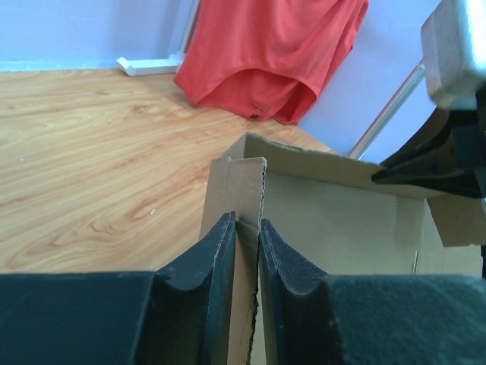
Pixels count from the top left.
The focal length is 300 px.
how far sideways is the cardboard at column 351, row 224 from the tool tip
Answer: Right 10 cm
What forward distance along the approach axis separates the fingertips from the cardboard?
Answer: 7 cm
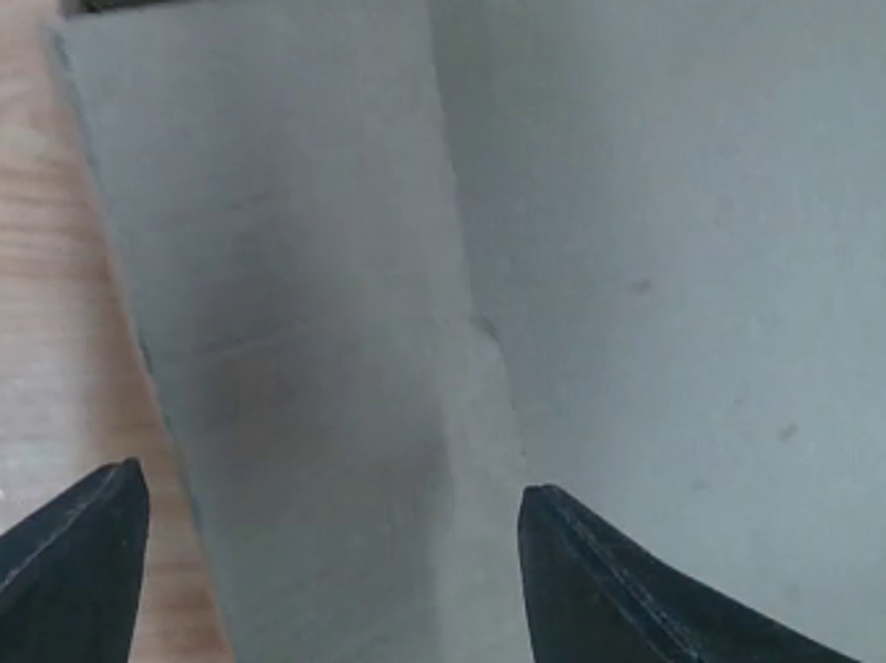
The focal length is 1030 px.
how far sideways is the cardboard at column 790, row 71 from the tool tip
Answer: Right 10 cm
What forward distance along the approach axis separates the fingertips from the cardboard at column 790, row 71?
Answer: 11 cm
